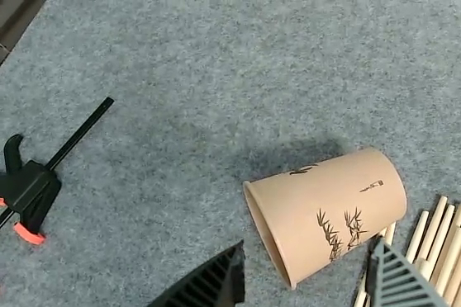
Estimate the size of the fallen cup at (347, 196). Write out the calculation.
Real size ≈ 10.5 cm
Edges: (261, 238), (398, 173)
Size in the image = √((398 - 261)² + (238 - 173)²) = 152 px
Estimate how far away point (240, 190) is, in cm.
29.0
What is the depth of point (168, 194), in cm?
29.7
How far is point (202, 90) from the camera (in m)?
0.32
